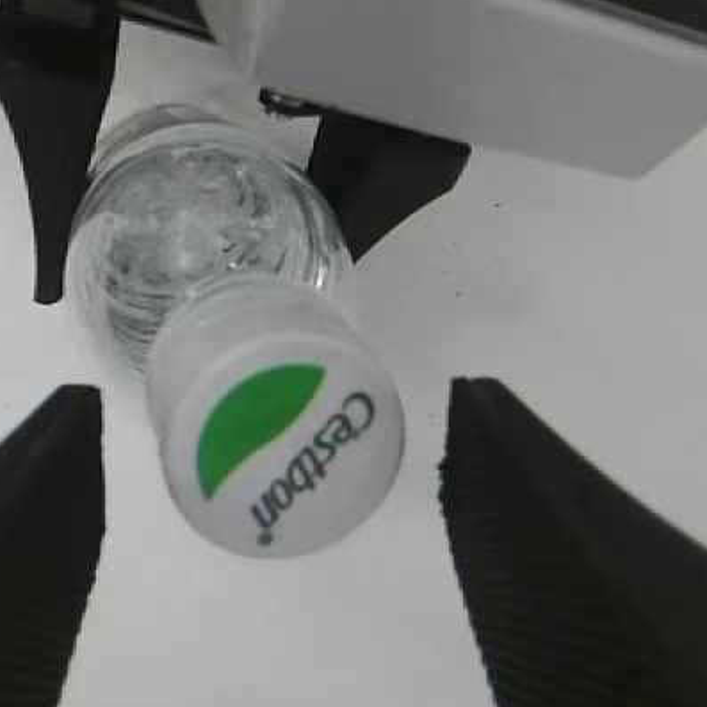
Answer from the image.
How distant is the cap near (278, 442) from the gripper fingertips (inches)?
0.2 inches
